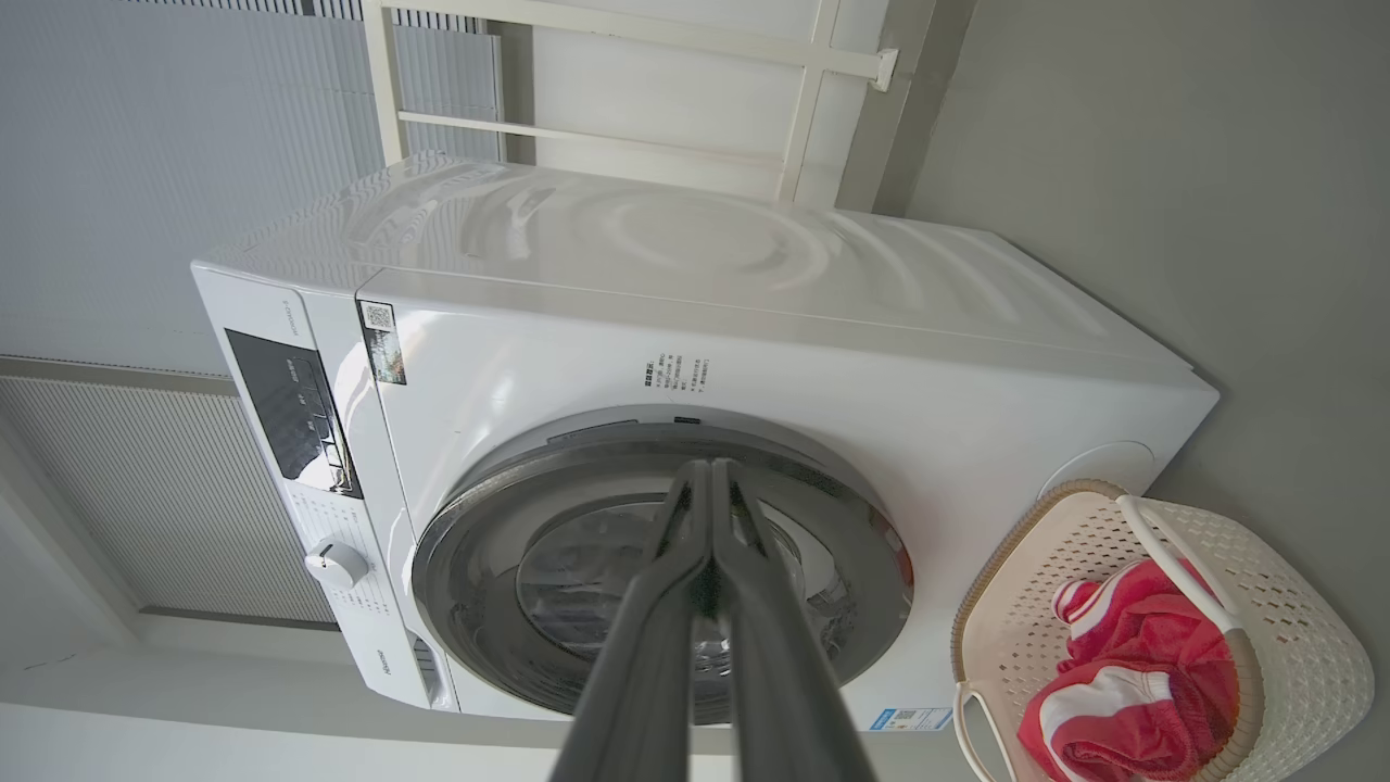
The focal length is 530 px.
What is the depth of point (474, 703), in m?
0.706
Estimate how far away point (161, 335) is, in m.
1.345
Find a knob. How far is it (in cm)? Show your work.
Position in the image: (336, 565)
Edges: (317, 545), (355, 583)
Apparent span = sqrt((355 - 317)**2 + (583 - 545)**2) = 54 px
Real span ~ 5.5 cm
Distance = focal length * real span / apparent span = 530 * 5.5 / 54 = 54.0 cm
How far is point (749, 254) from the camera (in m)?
0.582
